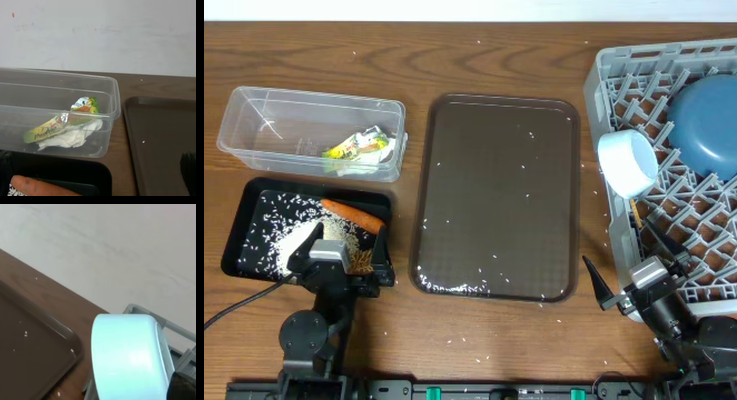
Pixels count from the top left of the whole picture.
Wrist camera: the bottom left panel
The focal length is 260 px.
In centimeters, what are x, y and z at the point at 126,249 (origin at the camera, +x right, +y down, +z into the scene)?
(6.0, -11.7, 59.9)

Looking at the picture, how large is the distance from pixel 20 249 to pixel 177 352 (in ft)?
1.48

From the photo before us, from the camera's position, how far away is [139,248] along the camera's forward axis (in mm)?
592

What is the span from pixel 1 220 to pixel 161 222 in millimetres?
405

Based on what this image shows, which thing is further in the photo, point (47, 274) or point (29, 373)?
point (47, 274)

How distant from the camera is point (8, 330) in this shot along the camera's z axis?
390mm

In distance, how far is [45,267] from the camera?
65.9cm

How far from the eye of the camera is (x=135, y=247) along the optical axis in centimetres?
59.3

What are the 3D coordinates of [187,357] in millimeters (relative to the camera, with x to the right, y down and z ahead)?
(145, 94, 470)

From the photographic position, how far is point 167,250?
22.83 inches

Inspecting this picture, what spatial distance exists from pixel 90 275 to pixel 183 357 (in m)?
0.28

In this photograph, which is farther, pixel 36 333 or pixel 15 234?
pixel 15 234

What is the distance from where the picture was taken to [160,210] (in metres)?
0.56

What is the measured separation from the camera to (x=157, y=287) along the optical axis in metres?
0.60

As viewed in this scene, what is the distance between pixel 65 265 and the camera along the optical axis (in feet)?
2.11

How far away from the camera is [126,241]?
0.59 m

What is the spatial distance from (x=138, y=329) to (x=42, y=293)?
1.259ft

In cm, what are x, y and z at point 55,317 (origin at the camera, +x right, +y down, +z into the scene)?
(-8.6, 3.1, 50.5)

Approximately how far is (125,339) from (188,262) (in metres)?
0.41

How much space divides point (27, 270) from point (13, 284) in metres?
0.11

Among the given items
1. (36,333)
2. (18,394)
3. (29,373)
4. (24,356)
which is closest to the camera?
(18,394)

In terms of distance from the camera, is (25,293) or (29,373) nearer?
(29,373)

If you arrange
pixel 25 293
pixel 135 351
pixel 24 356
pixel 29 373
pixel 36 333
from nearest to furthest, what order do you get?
pixel 135 351
pixel 29 373
pixel 24 356
pixel 36 333
pixel 25 293
